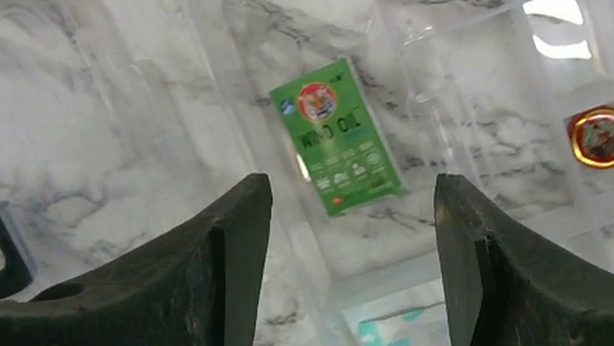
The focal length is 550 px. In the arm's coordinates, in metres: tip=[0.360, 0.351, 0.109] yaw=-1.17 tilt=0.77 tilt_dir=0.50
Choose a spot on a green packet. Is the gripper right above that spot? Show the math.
Green packet: at (336, 136)
Where the gripper would land: (372, 143)
Gap right in the picture: about -0.014 m
Gap up in the picture: about 0.003 m
Picture right, in the arm's axes = (cos(yaw), sin(yaw)) = (cos(-1.17), sin(-1.17)) = (0.390, -0.921)
Picture up, in the arm's axes = (-sin(yaw), cos(yaw)) = (0.921, 0.390)
Move = gap right * picture right + gap up * picture up = -0.014 * (0.390, -0.921) + 0.003 * (0.921, 0.390) = (-0.003, 0.014) m
New position = tip + move = (0.360, 0.351) + (-0.003, 0.014) = (0.357, 0.365) m
Distance to move = sqrt((-0.003)^2 + 0.014^2) = 0.014 m
Lined up (within 0.02 m)? 0.014 < 0.02, so yes
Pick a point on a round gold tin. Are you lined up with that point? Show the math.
Round gold tin: at (599, 136)
Where the gripper would land: (372, 143)
Gap right in the picture: about 0.090 m
Gap up in the picture: about 0.002 m
Picture right, in the arm's axes = (cos(yaw), sin(yaw)) = (cos(-1.17), sin(-1.17)) = (0.390, -0.921)
Picture up, in the arm's axes = (-sin(yaw), cos(yaw)) = (0.921, 0.390)
Move = gap right * picture right + gap up * picture up = 0.090 * (0.390, -0.921) + 0.002 * (0.921, 0.390) = (0.037, -0.082) m
New position = tip + move = (0.360, 0.351) + (0.037, -0.082) = (0.397, 0.269) m
Distance to move = sqrt(0.037^2 + (-0.082)^2) = 0.090 m
Lined up (within 0.02 m)? 0.090 >= 0.02, so no
